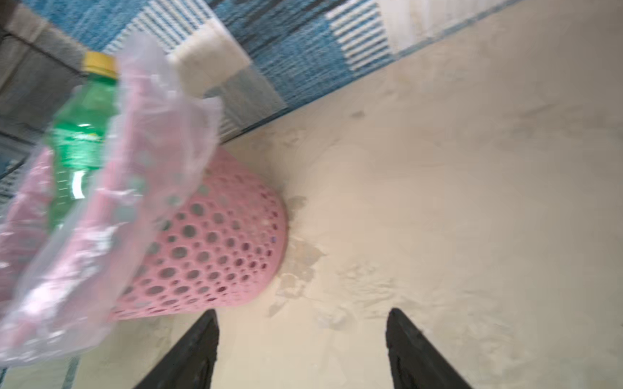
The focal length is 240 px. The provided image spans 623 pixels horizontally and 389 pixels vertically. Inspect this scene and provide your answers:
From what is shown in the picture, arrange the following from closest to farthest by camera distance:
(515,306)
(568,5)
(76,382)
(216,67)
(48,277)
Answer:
1. (48,277)
2. (515,306)
3. (568,5)
4. (216,67)
5. (76,382)

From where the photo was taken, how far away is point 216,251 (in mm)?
256

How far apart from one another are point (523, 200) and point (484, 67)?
0.562 feet

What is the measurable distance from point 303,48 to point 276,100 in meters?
0.115

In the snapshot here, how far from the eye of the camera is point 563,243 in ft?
0.760

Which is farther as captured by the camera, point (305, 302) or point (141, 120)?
point (305, 302)

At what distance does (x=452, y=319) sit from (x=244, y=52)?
44.3 cm

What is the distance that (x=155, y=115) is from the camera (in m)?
0.163

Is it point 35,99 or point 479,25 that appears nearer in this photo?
point 479,25

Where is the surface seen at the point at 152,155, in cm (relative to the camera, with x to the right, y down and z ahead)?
(-10.9, -2.5, 16.2)

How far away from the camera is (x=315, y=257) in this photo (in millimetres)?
347

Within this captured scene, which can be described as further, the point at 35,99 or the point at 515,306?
the point at 35,99

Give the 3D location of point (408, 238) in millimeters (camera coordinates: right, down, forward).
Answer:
(115, 50, 297)

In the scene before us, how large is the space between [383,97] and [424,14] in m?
0.118

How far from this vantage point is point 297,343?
1.046 feet

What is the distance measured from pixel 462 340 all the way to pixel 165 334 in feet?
1.557

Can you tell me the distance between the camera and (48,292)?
5.56 inches

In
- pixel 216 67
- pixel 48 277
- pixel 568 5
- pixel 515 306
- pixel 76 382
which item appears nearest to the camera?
pixel 48 277

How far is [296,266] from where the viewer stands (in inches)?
14.05

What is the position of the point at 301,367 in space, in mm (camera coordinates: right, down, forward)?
(-14, 203, 306)

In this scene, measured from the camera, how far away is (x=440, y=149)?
31.4 centimetres

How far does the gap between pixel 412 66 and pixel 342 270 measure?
0.301 m

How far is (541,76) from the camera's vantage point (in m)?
0.286
